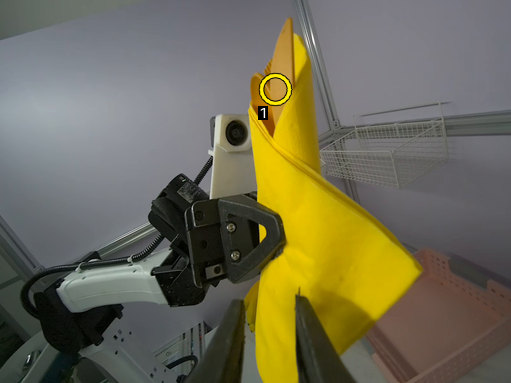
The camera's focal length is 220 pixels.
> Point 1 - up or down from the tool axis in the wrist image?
For the jaws to point directly at point 1, the camera frame direction is up.
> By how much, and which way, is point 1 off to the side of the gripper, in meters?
To line the gripper up with point 1, it needs to move 0.007 metres to the right.
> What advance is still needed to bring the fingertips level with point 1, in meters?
Only counting the approach direction, point 1 is forward of the fingertip plane by 0.060 metres.
